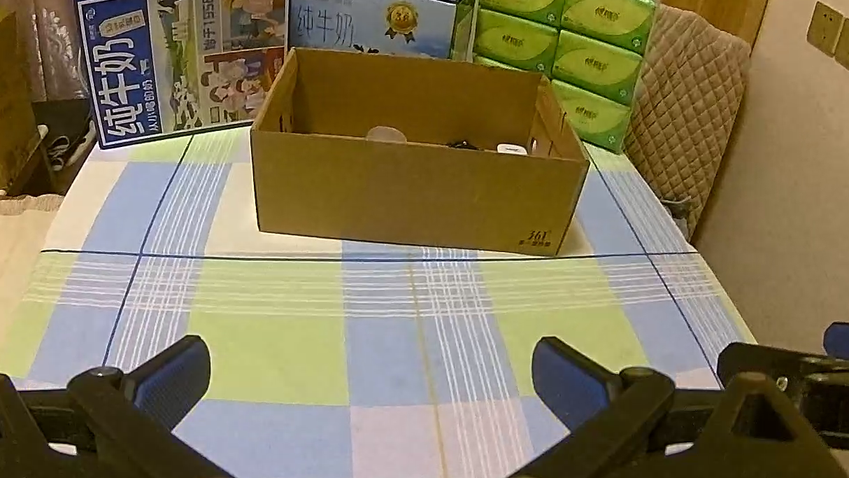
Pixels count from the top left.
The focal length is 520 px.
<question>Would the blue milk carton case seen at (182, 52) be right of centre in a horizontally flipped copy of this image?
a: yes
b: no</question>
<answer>a</answer>
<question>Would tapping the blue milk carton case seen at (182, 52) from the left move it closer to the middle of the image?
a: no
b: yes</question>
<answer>b</answer>
